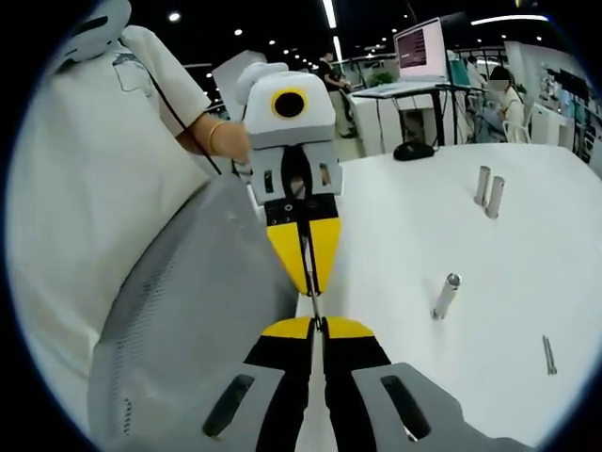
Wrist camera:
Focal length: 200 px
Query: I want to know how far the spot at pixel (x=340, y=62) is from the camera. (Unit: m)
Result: 3.726 m.
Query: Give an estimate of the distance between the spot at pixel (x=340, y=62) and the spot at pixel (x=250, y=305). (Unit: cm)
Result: 564.2 cm.
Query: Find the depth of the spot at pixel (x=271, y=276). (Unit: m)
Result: 0.255 m.
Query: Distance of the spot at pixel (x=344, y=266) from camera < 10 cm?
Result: No.
